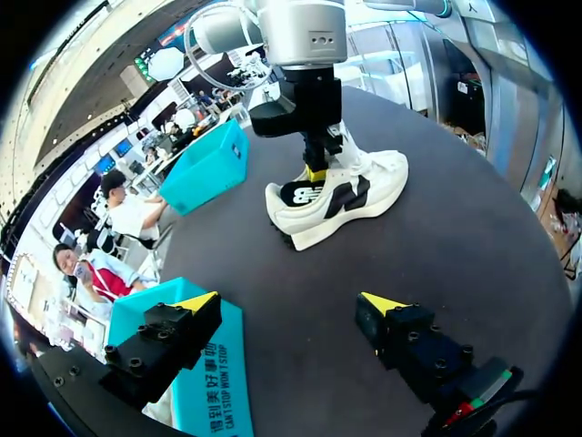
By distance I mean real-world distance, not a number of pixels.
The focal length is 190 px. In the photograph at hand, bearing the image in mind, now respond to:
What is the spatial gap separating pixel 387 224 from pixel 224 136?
2.661 ft

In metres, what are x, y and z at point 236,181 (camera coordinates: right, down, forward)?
(-0.170, -0.135, 0.602)

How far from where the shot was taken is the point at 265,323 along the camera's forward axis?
28.6 centimetres

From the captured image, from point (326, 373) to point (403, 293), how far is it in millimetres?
156

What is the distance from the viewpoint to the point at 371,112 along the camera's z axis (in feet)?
1.880

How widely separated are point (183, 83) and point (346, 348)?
7.052m

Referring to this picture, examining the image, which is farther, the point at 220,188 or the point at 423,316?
the point at 220,188

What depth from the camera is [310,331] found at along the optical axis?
0.251 m

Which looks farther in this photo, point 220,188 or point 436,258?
point 220,188

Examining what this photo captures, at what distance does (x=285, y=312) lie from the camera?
286mm

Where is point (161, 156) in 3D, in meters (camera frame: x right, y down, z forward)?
(-1.722, -0.902, 2.064)

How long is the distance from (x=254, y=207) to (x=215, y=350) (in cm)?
35.6

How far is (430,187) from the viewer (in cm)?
30.4

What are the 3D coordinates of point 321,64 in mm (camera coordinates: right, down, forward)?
(34, -170, 152)

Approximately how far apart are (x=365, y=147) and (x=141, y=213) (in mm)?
1648

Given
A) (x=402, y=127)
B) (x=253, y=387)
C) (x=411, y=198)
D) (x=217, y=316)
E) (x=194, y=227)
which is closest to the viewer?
(x=217, y=316)

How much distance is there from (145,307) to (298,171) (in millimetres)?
498

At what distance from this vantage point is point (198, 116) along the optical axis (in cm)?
421.0

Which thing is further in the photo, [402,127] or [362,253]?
[402,127]

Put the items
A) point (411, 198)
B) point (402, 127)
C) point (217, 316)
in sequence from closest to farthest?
point (217, 316)
point (411, 198)
point (402, 127)

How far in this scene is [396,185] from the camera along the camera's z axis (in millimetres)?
297

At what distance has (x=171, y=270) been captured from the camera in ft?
1.602

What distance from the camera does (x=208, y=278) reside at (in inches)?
15.90
